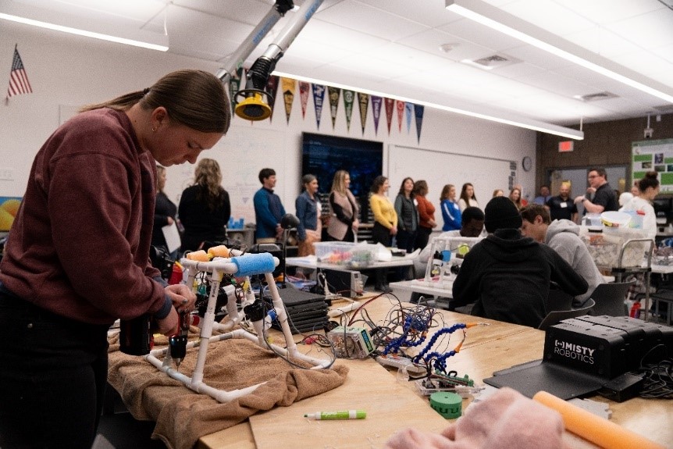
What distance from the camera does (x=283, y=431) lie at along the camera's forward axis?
1.07m

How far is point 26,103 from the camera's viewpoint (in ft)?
15.8

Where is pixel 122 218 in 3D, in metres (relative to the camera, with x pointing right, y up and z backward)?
(-0.44, 0.01, -1.02)

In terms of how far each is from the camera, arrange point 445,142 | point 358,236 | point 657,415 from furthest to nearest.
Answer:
point 445,142 → point 358,236 → point 657,415

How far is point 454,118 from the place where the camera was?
873cm

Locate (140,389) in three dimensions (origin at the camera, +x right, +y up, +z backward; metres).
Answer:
(-0.52, -0.44, -1.30)

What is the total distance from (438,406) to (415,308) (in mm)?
857

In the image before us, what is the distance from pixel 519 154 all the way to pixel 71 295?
10.2m

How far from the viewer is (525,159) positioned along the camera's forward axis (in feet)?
33.7

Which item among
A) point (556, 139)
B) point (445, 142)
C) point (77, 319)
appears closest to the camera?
point (77, 319)

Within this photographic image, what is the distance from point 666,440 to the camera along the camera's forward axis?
1065mm

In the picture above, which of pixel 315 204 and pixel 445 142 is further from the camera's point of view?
pixel 445 142

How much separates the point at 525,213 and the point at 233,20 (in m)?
3.19

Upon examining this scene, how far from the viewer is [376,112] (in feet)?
24.8

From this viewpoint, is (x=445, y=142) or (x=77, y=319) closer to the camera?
(x=77, y=319)

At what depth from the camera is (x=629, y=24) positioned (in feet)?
15.5

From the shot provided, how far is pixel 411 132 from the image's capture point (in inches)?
317

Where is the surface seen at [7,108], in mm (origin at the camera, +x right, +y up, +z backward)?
(-3169, 1120, -4723)

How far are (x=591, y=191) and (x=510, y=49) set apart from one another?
2743 millimetres

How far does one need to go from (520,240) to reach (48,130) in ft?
15.5

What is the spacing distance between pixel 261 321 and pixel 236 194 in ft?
15.5

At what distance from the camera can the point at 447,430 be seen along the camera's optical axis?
0.76 metres

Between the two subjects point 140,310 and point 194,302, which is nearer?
point 140,310
